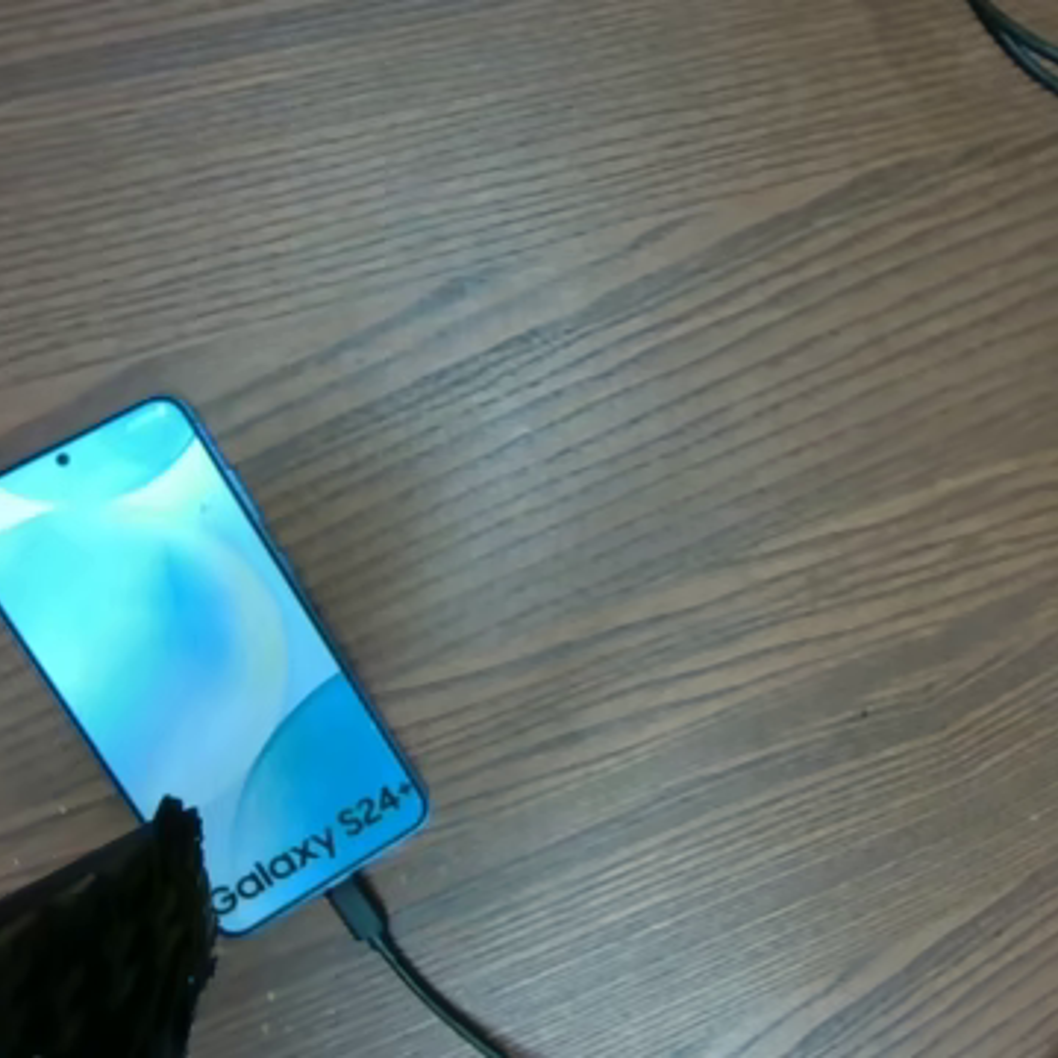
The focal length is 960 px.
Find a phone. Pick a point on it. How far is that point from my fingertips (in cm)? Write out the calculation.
Where the fingertips would meet: at (657, 869), depth: about 9.5 cm
Phone: at (113, 542), depth: about 28.3 cm
Forward = object depth - fingertip depth = 28.3 - 9.5 = 18.8 cm
Right of the fingertips: about -16.4 cm
Down from the fingertips: about -3.0 cm
Total distance = sqrt(forward^2 + right^2 + down^2) = sqrt(18.8^2 + (-16.4)^2 + (-3.0)^2) = 25.1 cm
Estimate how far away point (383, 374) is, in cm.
31.1
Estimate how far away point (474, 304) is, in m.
0.318
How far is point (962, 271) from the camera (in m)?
0.367
